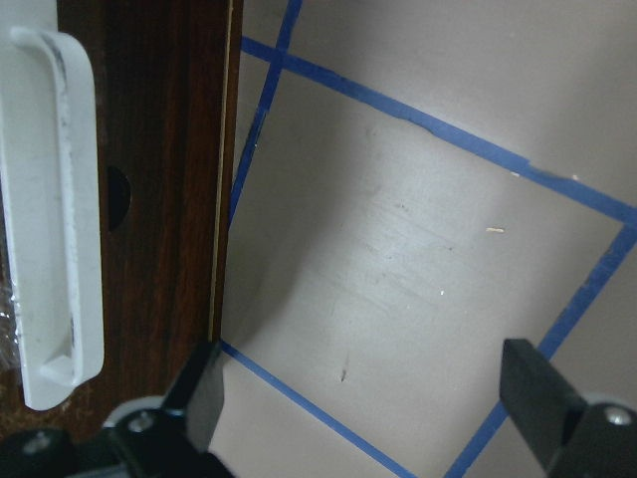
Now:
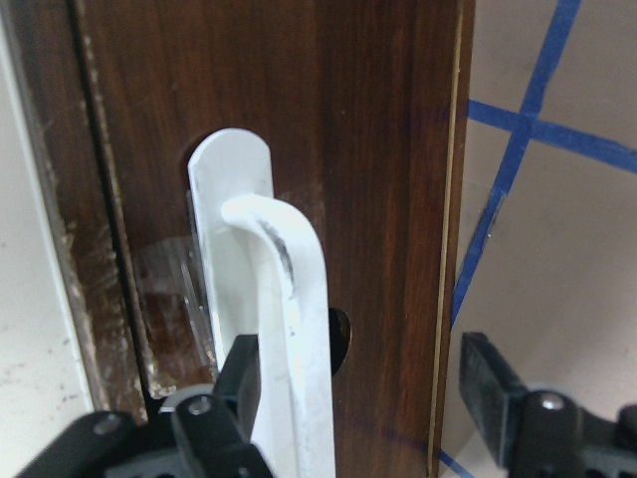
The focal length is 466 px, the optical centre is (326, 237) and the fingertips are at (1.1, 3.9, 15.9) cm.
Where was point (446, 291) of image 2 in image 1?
[223, 191]
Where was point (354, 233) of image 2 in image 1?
[135, 108]
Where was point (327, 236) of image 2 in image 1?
[109, 101]
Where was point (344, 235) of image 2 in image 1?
[126, 106]
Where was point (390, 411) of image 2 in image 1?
[169, 285]
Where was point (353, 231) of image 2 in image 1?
[134, 106]
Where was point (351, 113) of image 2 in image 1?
[134, 8]
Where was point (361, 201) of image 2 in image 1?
[143, 84]
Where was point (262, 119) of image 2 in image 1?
out of view
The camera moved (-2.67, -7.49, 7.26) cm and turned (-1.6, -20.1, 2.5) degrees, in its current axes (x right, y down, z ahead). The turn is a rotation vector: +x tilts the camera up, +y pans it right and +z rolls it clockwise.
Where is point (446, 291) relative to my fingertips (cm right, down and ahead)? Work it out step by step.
Same point in image 1: (223, 191)
Lens distortion: small
Corrected for the turn = (223, 191) rotated by (1.6, 20.1, -2.5) degrees = (386, 179)
Parallax in y = 179 − 291 = -112 px
Pixels from centre = 179 − 237 = -58 px
Depth = (focal length × move down − pixels from centre × move ahead) / parallax = (466 × (-7.49) − (-58) × 7.26) / (-112) = (-3490.34 − (-421.08)) / (-112) = -3069.26 / (-112) = 27.4 cm
Right of the camera = (x − centre x) × depth / focal length = (446 − 326) × 27.4 / 466 = 7.1 cm
Down from the camera = (y − centre y) × depth / focal length = (291 − 237) × 27.4 / 466 = 3.2 cm
Offset = (right, down, depth) − fingertips = (7.1, 3.2, 27.4) − (1.1, 3.9, 15.9) = (6.0, -0.7, 11.5) cm
Between the fingers? no
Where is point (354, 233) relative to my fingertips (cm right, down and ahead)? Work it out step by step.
Same point in image 1: (135, 108)
Lens distortion: small
Corrected for the turn = (135, 108) rotated by (1.6, 20.1, -2.5) degrees = (302, 109)
Parallax in y = 109 − 233 = -124 px
Pixels from centre = 109 − 237 = -128 px
Depth = (focal length × move down − pixels from centre × move ahead) / parallax = (466 × (-7.49) − (-128) × 7.26) / (-124) = (-3490.34 − (-929.28)) / (-124) = -2561.06 / (-124) = 20.7 cm
Right of the camera = (x − centre x) × depth / focal length = (354 − 326) × 20.7 / 466 = 1.2 cm
Down from the camera = (y − centre y) × depth / focal length = (233 − 237) × 20.7 / 466 = -0.2 cm
Offset = (right, down, depth) − fingertips = (1.2, -0.2, 20.7) − (1.1, 3.9, 15.9) = (0.1, -4.1, 4.8) cm
Between the fingers? no
